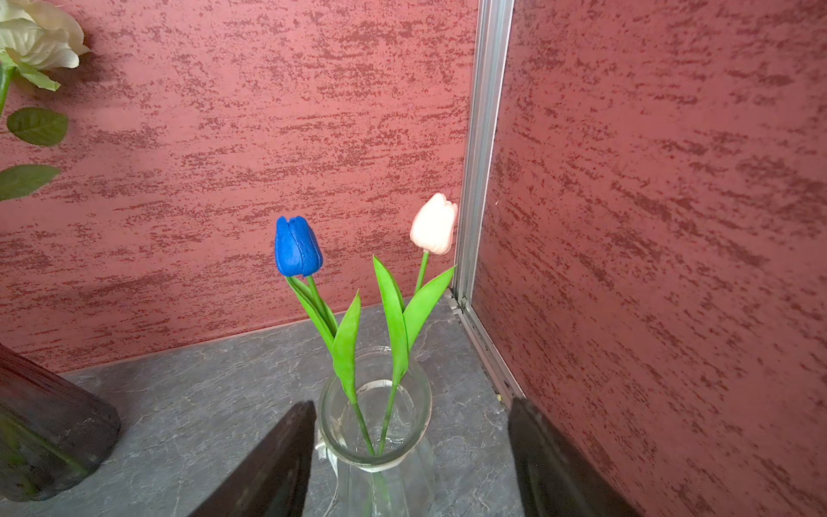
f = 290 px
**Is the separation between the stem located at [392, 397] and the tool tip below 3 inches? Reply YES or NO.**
NO.

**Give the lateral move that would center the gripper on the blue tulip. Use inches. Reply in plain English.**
I'd say 3.2 inches to the left.

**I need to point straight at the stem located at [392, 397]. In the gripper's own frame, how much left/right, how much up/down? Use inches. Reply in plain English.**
It's 0.6 inches to the left and 5.3 inches down in the gripper's frame.

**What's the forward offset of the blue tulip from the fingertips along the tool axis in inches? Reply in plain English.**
5.0 inches or so.

